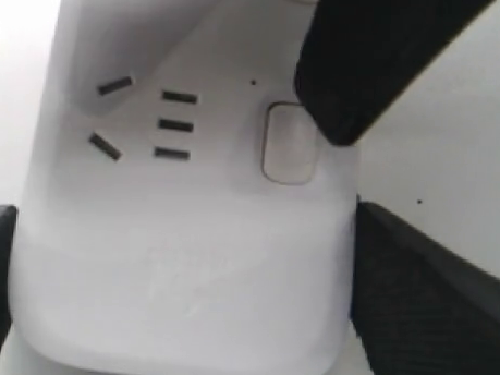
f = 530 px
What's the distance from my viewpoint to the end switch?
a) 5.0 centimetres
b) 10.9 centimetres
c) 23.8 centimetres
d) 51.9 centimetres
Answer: b) 10.9 centimetres
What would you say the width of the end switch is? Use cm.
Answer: 1.2 centimetres
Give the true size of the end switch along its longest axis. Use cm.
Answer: 1.7 centimetres
